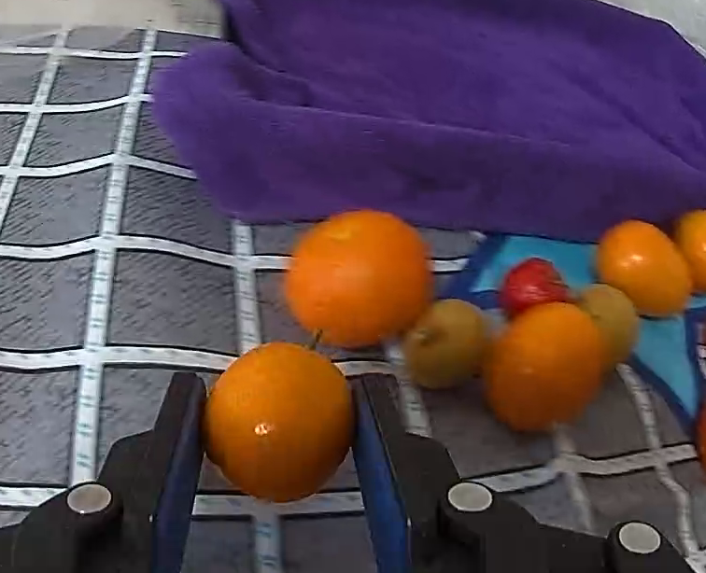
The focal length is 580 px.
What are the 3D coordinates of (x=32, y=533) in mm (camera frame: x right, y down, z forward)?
(-42, 34, 63)

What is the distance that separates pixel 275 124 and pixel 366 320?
0.211ft

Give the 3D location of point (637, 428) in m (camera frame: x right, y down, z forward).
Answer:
(0.091, 0.046, 0.163)

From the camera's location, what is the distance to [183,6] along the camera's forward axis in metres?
0.262

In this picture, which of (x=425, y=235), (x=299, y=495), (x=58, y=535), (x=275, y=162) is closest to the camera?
(x=58, y=535)

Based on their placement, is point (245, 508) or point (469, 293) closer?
point (245, 508)

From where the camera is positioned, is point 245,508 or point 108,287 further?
point 108,287

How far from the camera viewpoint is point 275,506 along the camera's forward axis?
4.95 inches

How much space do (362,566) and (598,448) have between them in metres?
0.079

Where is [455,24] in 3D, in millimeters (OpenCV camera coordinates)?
(67, -159, 324)

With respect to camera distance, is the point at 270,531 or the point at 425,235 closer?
the point at 270,531

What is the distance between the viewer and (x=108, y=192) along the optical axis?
0.174 meters

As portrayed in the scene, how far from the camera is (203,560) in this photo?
11.2 centimetres

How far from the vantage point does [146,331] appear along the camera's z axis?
5.78 inches

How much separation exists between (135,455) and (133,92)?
174 mm

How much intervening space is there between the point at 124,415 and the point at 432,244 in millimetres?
115

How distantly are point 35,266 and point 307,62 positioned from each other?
0.159m

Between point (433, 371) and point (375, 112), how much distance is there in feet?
0.416

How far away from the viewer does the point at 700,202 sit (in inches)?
8.32

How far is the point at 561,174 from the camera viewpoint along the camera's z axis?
191 mm

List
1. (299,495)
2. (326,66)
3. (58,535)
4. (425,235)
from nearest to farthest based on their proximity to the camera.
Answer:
(58,535)
(299,495)
(425,235)
(326,66)

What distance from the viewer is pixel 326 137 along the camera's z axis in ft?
0.551

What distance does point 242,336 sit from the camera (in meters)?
0.155
